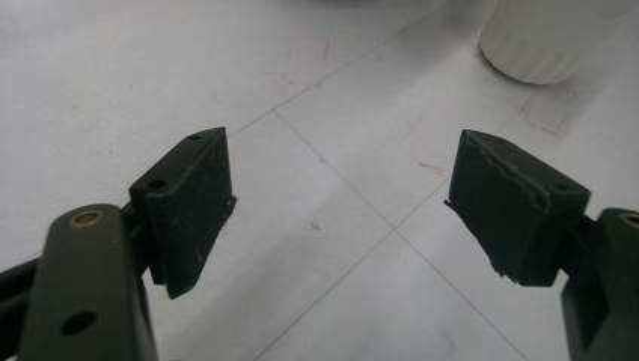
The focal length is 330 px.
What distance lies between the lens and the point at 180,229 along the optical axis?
0.076 m

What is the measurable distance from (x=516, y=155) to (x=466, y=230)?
0.254 ft

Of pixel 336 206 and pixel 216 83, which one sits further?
pixel 216 83

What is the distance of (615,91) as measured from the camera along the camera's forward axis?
0.209 m

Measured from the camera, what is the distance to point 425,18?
0.232 m

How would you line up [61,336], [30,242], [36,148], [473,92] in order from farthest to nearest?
[473,92]
[36,148]
[30,242]
[61,336]

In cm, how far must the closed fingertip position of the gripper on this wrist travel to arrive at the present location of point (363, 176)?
6.2

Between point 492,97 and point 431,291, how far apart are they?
13.0 centimetres

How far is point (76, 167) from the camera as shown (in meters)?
0.157

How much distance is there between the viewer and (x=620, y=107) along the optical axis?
0.203 metres

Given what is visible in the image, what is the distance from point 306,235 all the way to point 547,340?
0.360 feet

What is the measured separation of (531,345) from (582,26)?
15.7 centimetres

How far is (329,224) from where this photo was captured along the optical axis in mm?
153

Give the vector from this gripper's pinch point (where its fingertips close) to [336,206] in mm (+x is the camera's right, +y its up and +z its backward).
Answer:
(4, -17, -50)

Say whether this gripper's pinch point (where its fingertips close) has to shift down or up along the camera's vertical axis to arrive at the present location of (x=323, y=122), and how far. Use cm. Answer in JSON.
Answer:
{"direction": "up", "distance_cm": 2.8}

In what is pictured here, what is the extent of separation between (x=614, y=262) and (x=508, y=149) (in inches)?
1.51

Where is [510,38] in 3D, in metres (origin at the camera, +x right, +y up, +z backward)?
(0.110, 0.083, -0.188)

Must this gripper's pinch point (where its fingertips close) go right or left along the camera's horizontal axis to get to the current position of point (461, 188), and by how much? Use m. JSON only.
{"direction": "right", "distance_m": 0.040}

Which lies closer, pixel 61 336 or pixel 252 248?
pixel 61 336

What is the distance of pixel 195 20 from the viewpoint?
21.4 centimetres

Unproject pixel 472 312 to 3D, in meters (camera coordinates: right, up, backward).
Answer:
(0.065, -0.056, -0.138)

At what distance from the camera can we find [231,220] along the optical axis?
0.150 meters

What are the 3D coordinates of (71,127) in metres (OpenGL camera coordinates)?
(-0.128, 0.028, -0.167)

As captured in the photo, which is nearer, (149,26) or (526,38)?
(526,38)

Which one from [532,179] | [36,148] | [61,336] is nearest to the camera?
[61,336]

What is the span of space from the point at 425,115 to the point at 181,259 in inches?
6.19

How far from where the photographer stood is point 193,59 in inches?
7.75
